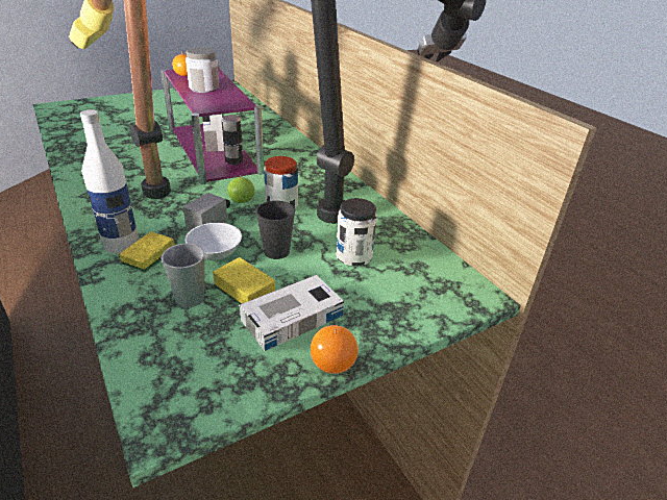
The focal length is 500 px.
Of point (551, 404) and the can at (232, 140), which is a longer way from the camera?
point (551, 404)
Of the jar at (281, 179) and the bottle at (107, 189), which is a longer way from the camera?
the jar
Of the cup at (186, 277) and point (247, 48), which is a longer way from the camera?
point (247, 48)
Of point (309, 253) and point (335, 27), which is a longer way from the camera?
point (309, 253)
Of point (249, 126) and point (40, 314), which is a longer way from the camera?
point (40, 314)
the camera and point (212, 178) more than 300 centimeters apart?
no
